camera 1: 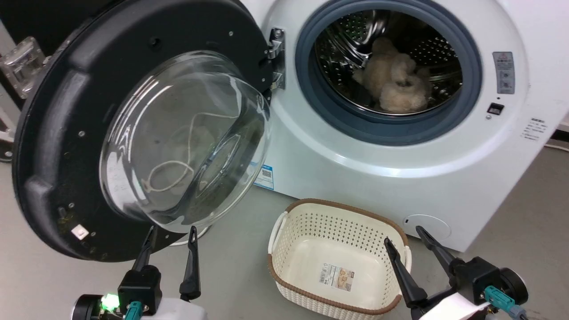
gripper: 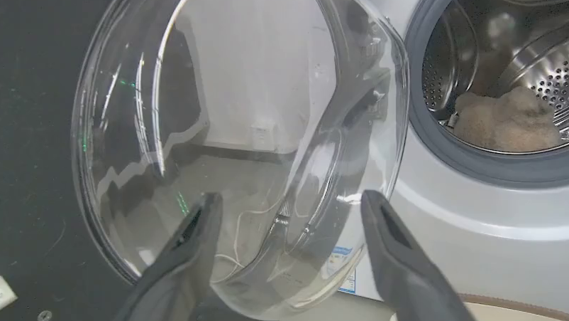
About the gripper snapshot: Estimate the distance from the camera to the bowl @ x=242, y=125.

239 mm

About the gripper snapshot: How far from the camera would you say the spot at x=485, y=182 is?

511 mm

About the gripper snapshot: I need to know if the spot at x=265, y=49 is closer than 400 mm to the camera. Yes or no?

Yes

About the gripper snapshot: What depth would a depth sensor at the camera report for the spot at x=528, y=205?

495 mm

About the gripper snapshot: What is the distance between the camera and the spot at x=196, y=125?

223 mm

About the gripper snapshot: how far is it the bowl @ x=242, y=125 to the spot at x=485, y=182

435 mm

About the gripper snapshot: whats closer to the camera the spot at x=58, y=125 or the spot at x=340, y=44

The spot at x=58, y=125

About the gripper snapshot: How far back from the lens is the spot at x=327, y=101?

264 mm

